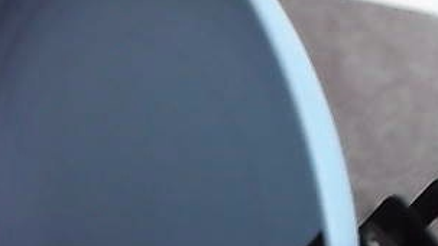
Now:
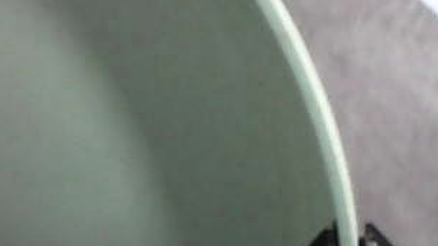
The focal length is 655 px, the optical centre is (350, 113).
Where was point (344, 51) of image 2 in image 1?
out of view
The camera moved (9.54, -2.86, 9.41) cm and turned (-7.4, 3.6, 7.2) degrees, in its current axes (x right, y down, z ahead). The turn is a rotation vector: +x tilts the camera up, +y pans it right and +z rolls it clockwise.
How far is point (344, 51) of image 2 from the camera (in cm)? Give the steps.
Same point in image 1: out of view, so can't triangulate
Depth by eye ≈ 68.7 cm
